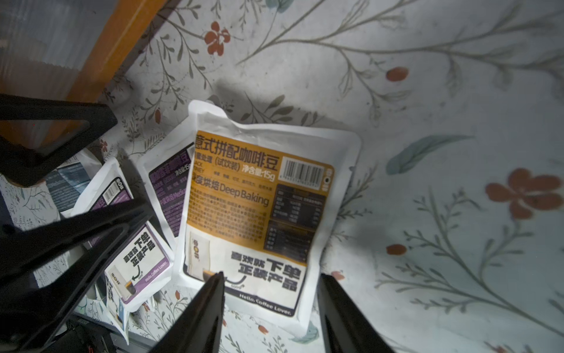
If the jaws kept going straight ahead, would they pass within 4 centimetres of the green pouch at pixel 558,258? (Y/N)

Green pouch not visible.

Is a yellow-orange pouch visible? (Y/N)

Y.

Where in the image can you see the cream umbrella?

Can't see any cream umbrella.

